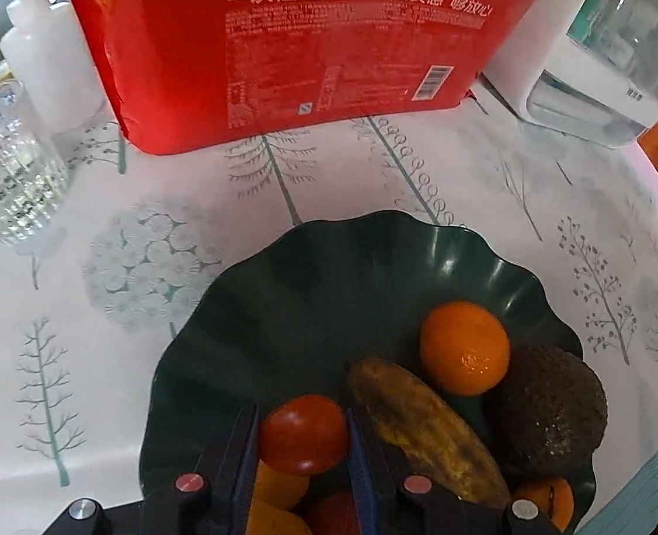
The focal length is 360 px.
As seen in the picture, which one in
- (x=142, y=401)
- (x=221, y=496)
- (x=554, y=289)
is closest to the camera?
(x=221, y=496)

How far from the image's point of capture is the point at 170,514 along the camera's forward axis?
0.056 m

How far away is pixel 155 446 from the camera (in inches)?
4.76

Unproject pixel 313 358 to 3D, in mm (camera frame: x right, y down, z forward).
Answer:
(-7, 42, 164)

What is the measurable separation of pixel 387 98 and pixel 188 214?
0.163 metres

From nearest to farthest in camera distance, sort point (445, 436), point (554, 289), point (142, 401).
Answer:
1. point (445, 436)
2. point (142, 401)
3. point (554, 289)

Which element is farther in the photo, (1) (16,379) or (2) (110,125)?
(2) (110,125)

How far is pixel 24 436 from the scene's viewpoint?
125 millimetres

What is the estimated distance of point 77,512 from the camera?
50 millimetres

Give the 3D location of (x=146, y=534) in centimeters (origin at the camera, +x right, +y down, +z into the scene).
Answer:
(-3.6, 5.2, 4.9)

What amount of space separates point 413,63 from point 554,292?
183mm

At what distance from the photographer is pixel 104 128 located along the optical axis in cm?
22.5

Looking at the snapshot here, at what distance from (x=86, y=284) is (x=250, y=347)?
107 mm

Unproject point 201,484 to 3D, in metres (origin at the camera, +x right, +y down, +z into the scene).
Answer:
(-0.029, 0.049, 0.067)

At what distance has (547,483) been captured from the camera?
0.422 ft

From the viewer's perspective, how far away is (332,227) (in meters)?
0.178

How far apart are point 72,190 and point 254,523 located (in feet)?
0.757

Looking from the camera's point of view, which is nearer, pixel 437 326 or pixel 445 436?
pixel 445 436

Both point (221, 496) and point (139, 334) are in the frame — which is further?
point (139, 334)

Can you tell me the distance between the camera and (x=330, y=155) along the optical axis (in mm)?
236

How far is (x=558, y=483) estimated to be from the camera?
0.127m

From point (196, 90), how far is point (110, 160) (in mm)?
92

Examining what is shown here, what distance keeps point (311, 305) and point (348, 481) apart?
8.5 centimetres
